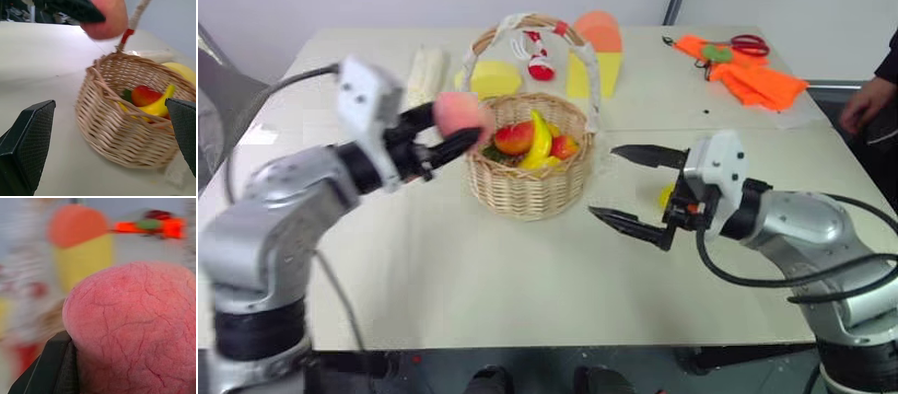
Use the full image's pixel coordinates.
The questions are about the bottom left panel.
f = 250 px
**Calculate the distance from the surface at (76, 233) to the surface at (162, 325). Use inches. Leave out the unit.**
14.2

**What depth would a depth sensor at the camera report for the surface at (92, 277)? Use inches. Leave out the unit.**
3.6

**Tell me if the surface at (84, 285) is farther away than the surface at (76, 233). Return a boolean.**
False

